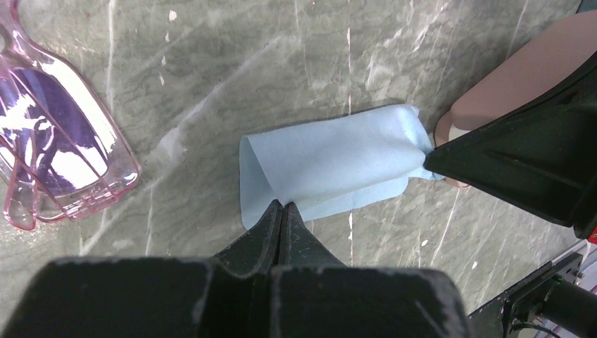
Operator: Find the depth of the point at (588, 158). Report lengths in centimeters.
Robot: 14.8 centimeters
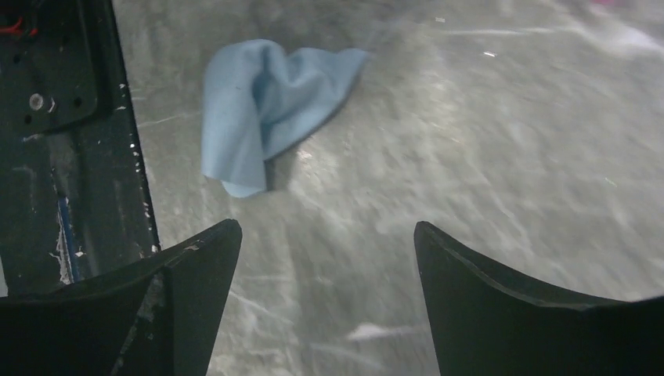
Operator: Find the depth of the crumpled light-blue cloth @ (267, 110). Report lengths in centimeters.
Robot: 17.0 centimeters
